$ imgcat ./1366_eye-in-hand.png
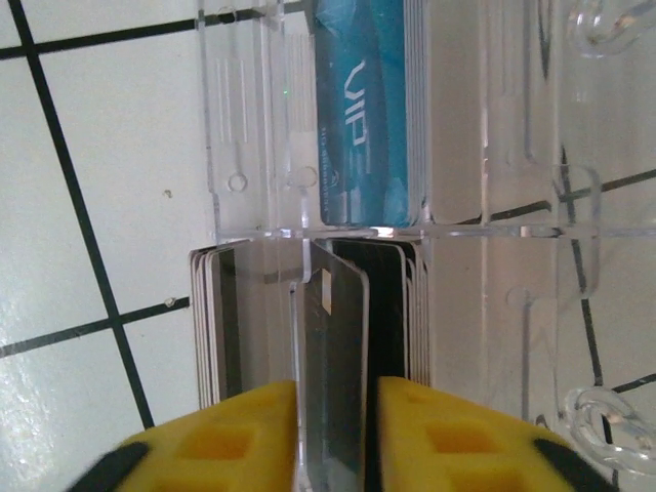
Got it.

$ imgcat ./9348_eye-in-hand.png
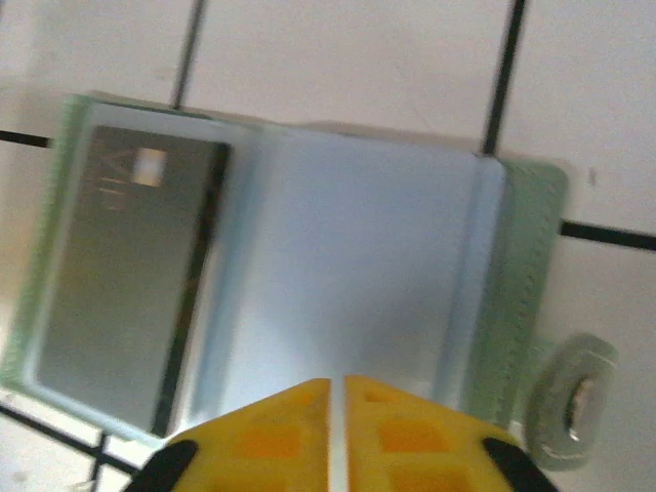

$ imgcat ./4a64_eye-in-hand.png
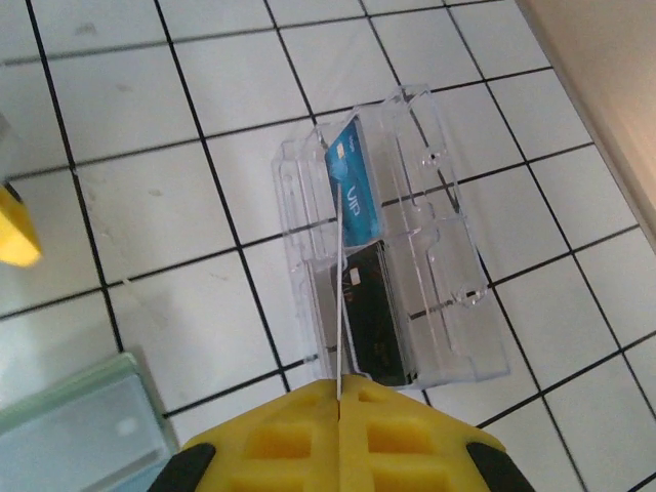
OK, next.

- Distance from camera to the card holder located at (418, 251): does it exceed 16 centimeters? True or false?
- true
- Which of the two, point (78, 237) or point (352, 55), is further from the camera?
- point (352, 55)
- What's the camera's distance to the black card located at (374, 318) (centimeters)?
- 26.6 centimeters
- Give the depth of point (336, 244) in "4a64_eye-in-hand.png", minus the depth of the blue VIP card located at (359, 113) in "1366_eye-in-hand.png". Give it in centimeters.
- 23.7 centimeters
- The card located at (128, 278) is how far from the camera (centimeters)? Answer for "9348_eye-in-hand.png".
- 12.1 centimeters
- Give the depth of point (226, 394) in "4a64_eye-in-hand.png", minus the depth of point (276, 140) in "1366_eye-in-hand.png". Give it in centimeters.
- 13.2 centimeters
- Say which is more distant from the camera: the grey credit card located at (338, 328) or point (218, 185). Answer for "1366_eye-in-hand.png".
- point (218, 185)
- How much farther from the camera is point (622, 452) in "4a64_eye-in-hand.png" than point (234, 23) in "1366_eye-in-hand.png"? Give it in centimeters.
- 19.4 centimeters
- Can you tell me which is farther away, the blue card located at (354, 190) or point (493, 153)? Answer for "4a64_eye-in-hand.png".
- point (493, 153)
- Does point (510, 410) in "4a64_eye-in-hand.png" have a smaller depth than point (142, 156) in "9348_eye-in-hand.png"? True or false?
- false
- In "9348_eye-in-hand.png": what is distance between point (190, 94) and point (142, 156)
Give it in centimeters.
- 2.7 centimeters
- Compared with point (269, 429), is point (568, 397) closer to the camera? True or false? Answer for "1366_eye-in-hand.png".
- false
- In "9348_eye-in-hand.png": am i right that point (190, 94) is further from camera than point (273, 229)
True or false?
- true
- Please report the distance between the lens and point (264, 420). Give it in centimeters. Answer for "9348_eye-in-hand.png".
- 7.1 centimeters
